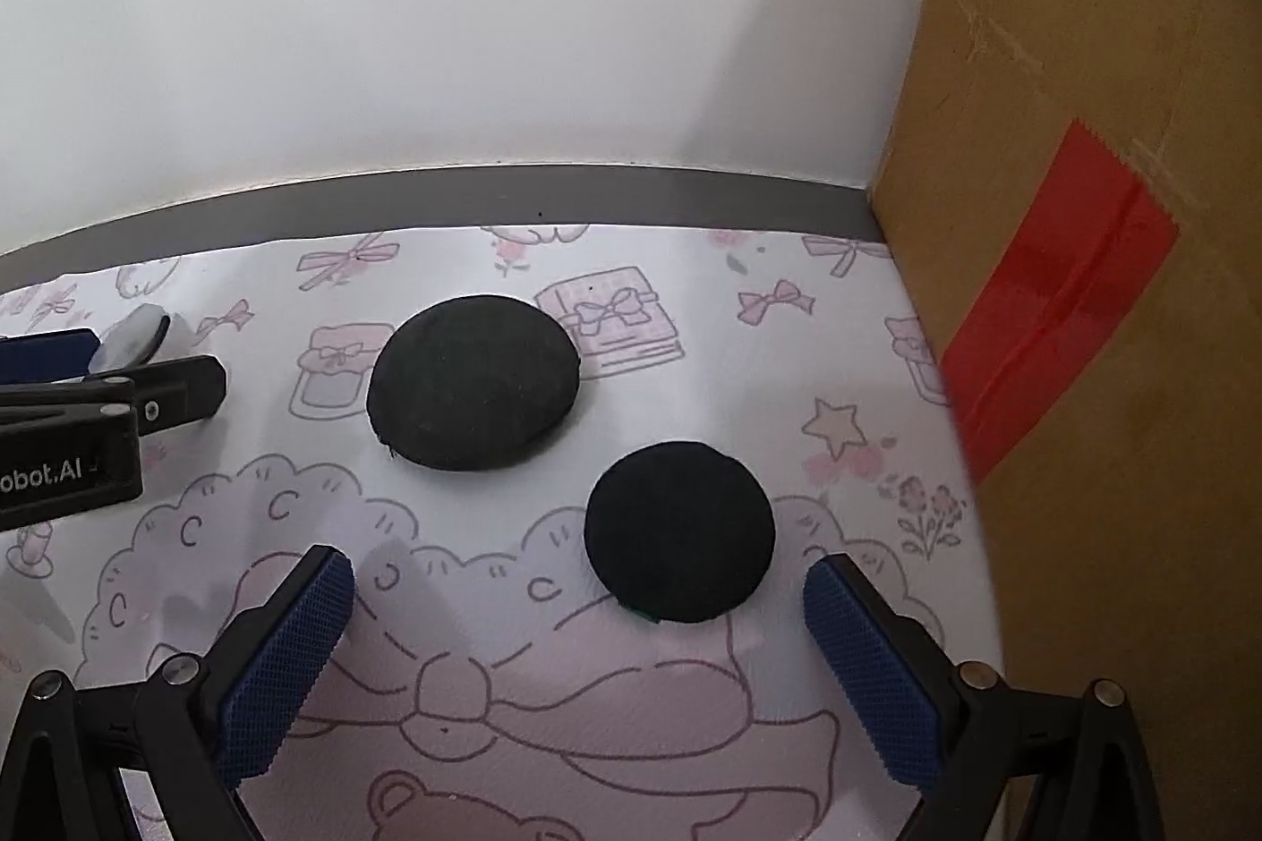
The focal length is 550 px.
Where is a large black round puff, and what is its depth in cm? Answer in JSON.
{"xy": [473, 381], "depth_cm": 13.2}
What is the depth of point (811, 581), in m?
0.106
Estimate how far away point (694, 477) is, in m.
0.119
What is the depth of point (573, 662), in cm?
10.5
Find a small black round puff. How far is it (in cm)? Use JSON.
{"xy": [679, 531], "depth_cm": 11.3}
